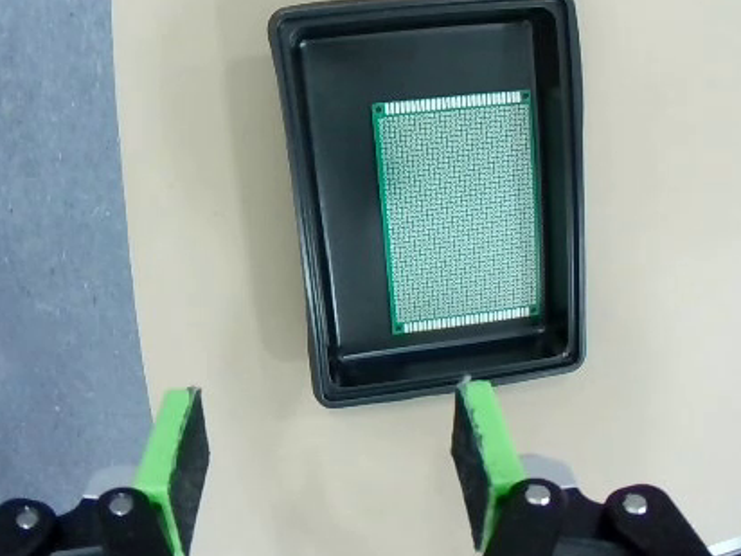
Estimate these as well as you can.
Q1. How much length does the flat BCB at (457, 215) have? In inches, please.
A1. about 4.7 in

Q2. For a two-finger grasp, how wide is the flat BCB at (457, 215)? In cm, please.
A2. about 8.2 cm

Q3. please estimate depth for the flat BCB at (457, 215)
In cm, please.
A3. about 31.9 cm

